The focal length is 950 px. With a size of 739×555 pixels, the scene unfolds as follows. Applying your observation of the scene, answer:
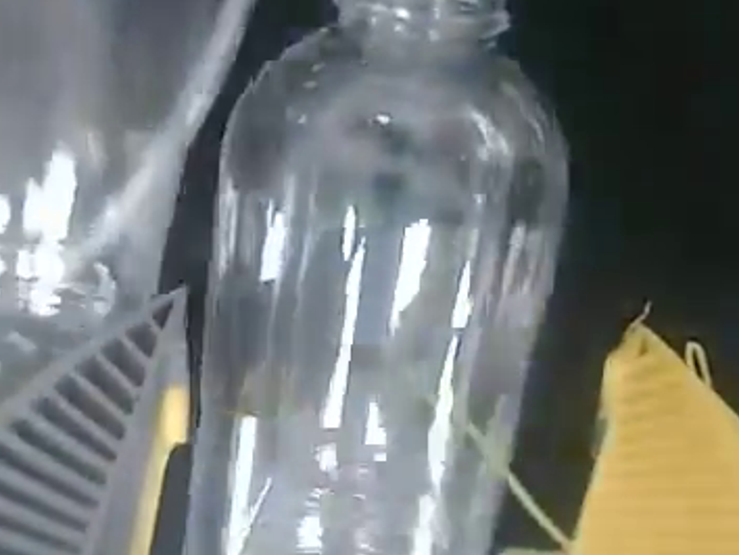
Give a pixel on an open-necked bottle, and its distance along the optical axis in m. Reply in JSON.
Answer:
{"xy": [385, 176], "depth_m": 0.100}

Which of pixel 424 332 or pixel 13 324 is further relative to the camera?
pixel 13 324

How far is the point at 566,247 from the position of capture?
145 millimetres

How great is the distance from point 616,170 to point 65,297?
0.088m

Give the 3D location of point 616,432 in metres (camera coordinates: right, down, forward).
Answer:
(0.027, 0.017, 0.109)

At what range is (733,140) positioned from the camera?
0.455ft

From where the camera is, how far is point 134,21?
0.437 ft

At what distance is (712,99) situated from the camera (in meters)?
0.136

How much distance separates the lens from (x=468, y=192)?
0.338 feet

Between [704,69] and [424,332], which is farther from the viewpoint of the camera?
[704,69]

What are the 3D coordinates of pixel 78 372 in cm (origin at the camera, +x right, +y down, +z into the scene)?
(-3.5, 1.1, 11.2)

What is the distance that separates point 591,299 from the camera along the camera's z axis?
0.149m

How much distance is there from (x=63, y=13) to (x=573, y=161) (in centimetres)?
7.8

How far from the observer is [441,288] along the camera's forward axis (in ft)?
0.345

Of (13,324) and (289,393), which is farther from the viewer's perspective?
(13,324)

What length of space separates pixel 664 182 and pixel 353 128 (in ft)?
0.200

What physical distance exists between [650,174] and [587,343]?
0.093ft

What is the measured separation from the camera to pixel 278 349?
10.7 cm
